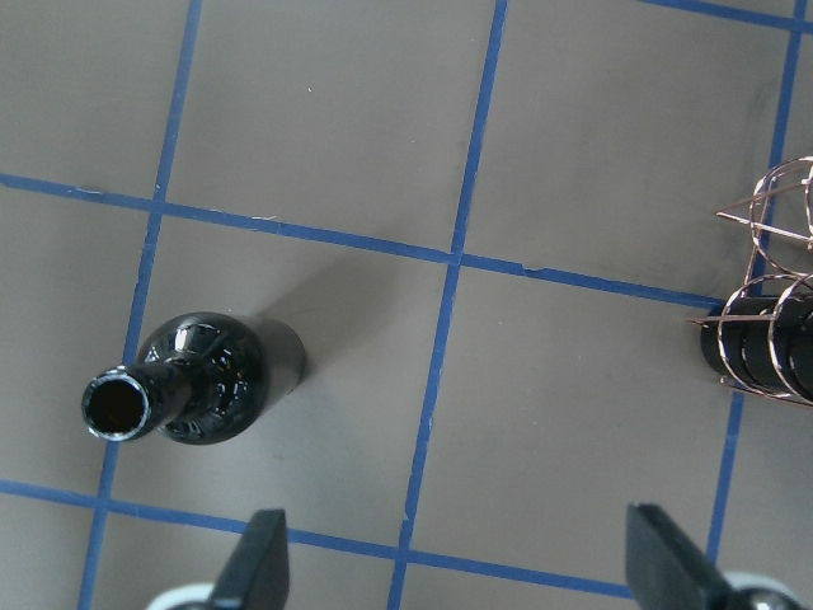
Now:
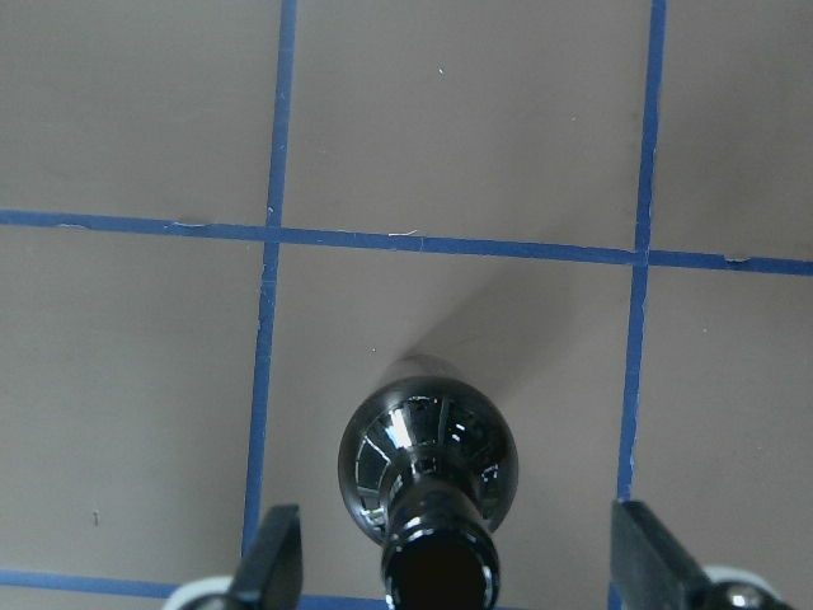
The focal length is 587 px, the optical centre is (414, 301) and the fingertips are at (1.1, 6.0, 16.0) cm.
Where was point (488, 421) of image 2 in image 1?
[251, 354]
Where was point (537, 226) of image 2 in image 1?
[374, 224]
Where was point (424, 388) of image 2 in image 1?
[214, 321]
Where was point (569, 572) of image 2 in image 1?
[369, 507]
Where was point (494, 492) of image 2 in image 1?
[240, 399]
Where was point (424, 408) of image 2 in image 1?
[205, 333]
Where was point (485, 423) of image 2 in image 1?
[248, 355]
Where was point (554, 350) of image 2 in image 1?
[377, 325]
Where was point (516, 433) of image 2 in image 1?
[338, 389]
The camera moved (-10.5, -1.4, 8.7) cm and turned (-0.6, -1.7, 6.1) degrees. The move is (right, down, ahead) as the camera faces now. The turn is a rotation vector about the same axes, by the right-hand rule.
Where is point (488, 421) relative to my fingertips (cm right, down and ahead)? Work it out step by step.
Match in image 1: (251, 354)
Lens distortion: small
Without the rotation = (251, 354) rotated by (0.6, 1.7, -6.1) degrees = (276, 363)
Shift in x = 276 - 488 = -212 px
Pixels from centre = 276 - 414 = -138 px
Depth = (focal length · move right - pixels from centre · move ahead) / shift = (587 · (-10.5) - (-138) · 8.7) / (-212) = (-6163.5 - (-1200.6)) / (-212) = -4962.9 / (-212) = 23.4 cm
Right of the camera = (x - centre x) · depth / focal length = (488 - 414) · 23.4 / 587 = 2.9 cm
Down from the camera = (y - centre y) · depth / focal length = (421 - 301) · 23.4 / 587 = 4.8 cm
From the fingertips = (right, down, depth) - fingertips = (2.9, 4.8, 23.4) - (1.1, 6.0, 16.0) = (1.8, -1.2, 7.4) cm
Between the fingers? no
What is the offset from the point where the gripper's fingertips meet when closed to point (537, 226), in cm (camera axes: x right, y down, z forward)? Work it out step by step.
Match in image 1: (374, 224)
Lens distortion: small
Without the rotation = (374, 224) rotated by (0.6, 1.7, -6.1) degrees = (383, 222)
Shift in x = 383 - 537 = -154 px
Pixels from centre = 383 - 414 = -31 px
Depth = (focal length · move right - pixels from centre · move ahead) / shift = (587 · (-10.5) - (-31) · 8.7) / (-154) = (-6163.5 - (-269.7)) / (-154) = -5893.8 / (-154) = 38.3 cm
Right of the camera = (x - centre x) · depth / focal length = (537 - 414) · 38.3 / 587 = 8.0 cm
Down from the camera = (y - centre y) · depth / focal length = (226 - 301) · 38.3 / 587 = -4.9 cm
From the fingertips = (right, down, depth) - fingertips = (8.0, -4.9, 38.3) - (1.1, 6.0, 16.0) = (6.9, -10.9, 22.3) cm
Between the fingers? no
